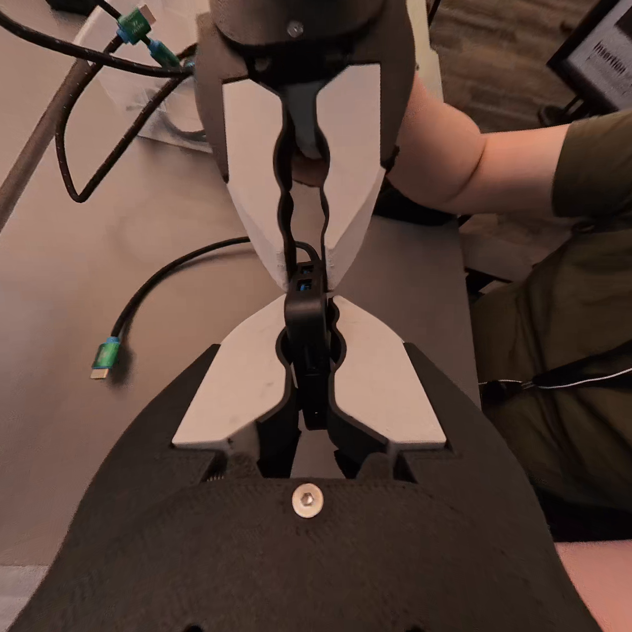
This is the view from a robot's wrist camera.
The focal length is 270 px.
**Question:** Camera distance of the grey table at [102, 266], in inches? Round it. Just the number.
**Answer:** 12

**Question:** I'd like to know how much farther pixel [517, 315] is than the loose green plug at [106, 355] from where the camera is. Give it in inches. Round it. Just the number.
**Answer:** 6

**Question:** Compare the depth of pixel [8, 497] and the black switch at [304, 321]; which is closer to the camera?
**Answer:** black switch at [304, 321]

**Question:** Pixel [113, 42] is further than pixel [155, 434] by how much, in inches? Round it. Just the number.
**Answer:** 8

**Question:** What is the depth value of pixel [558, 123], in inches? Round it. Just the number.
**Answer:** 68

